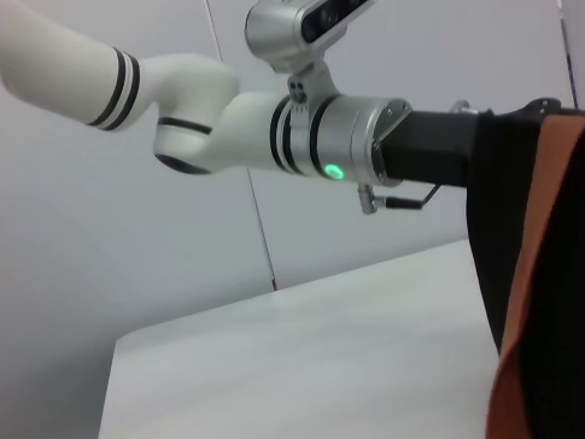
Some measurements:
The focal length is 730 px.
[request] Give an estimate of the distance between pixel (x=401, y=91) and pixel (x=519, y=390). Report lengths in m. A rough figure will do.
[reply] My estimate is 0.59m.
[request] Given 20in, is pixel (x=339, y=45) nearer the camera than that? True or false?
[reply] false
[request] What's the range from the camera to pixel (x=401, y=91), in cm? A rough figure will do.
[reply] About 87cm.
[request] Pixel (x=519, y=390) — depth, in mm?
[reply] Looks like 320mm.
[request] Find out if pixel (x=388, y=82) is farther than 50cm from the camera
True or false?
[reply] true
